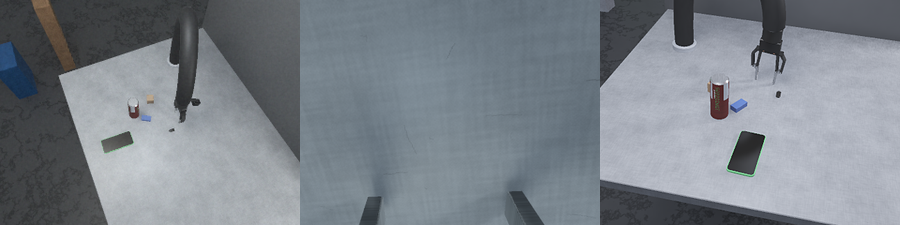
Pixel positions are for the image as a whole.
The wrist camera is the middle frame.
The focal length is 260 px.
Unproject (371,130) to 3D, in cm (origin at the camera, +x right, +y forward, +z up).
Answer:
(-3.3, 10.4, -0.7)

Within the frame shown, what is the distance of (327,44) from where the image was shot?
0.090 metres

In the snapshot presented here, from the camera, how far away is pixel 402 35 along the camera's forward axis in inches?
3.61

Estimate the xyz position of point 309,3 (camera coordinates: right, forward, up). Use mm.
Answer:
(-49, 85, 38)

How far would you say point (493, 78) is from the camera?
10.0 cm

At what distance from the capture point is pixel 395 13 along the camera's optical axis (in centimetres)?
8.9

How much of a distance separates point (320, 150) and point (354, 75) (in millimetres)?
37

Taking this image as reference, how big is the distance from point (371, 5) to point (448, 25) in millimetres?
27

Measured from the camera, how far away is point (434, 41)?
0.307 feet

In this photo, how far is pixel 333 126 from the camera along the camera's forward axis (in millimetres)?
102

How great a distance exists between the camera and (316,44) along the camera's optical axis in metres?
0.090

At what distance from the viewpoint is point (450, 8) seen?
0.090m

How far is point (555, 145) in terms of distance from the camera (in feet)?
0.369

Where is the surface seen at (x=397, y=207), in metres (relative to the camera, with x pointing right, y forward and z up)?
(-0.025, 0.118, -0.045)

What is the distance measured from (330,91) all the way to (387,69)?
0.025m
